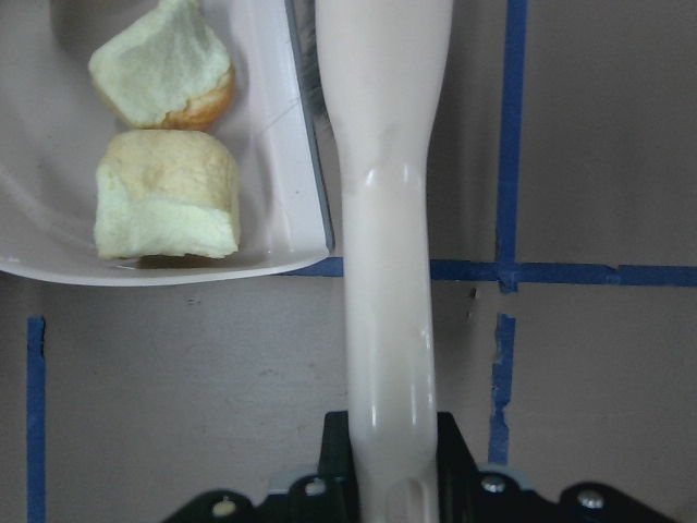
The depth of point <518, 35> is 25 cm.
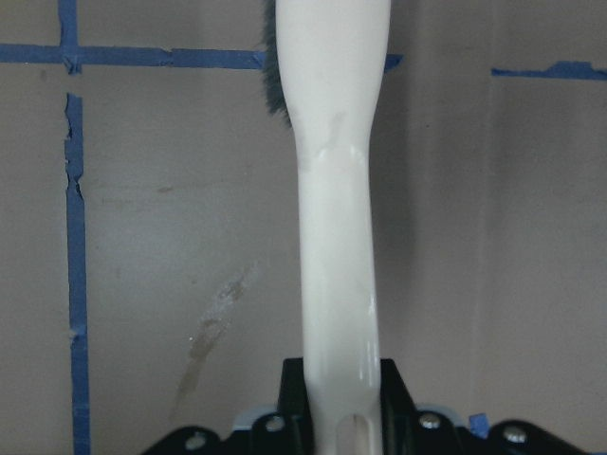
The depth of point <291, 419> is 12 cm.
